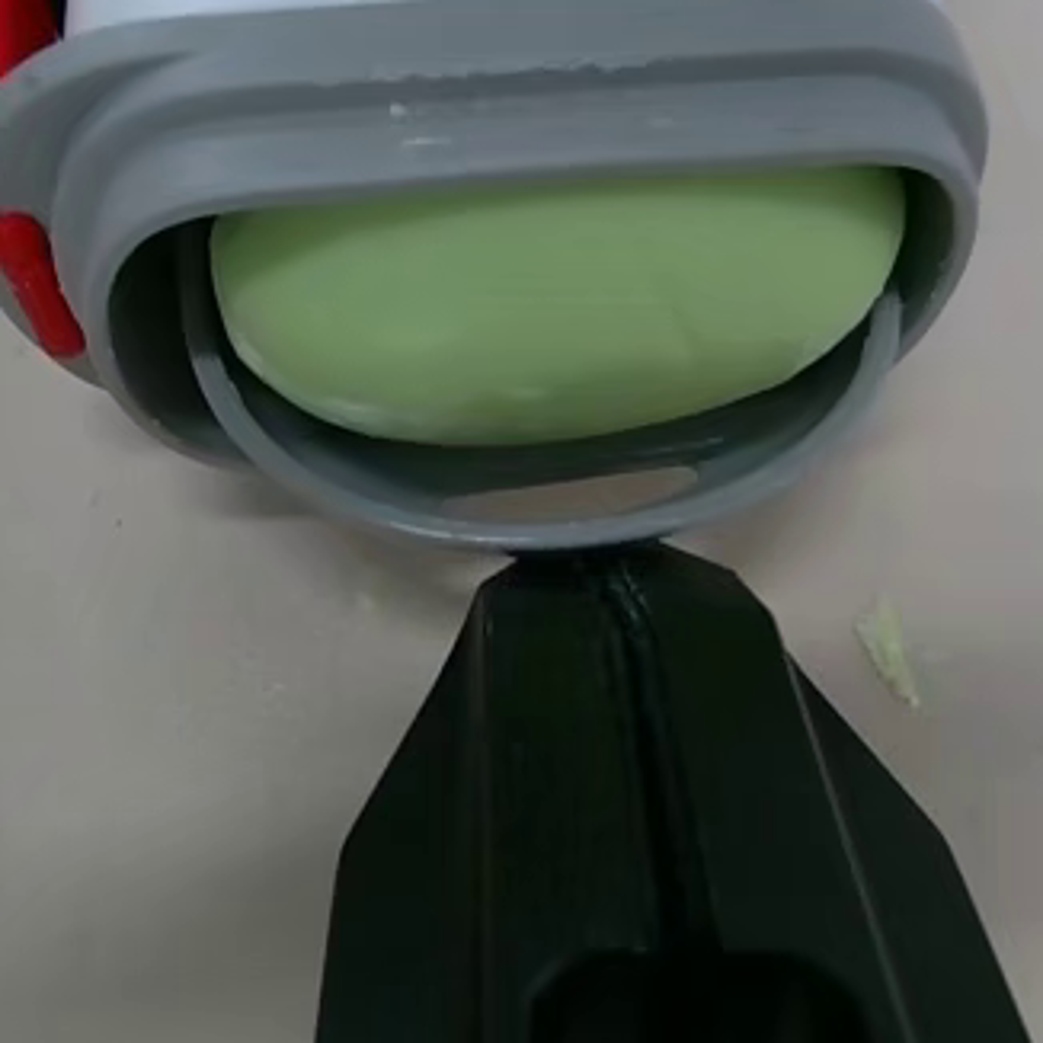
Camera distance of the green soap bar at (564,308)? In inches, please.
The camera is 3.2 inches from the green soap bar at (564,308).

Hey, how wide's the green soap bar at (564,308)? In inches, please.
roughly 0.7 inches

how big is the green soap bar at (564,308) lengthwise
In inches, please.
1.8 inches or so.

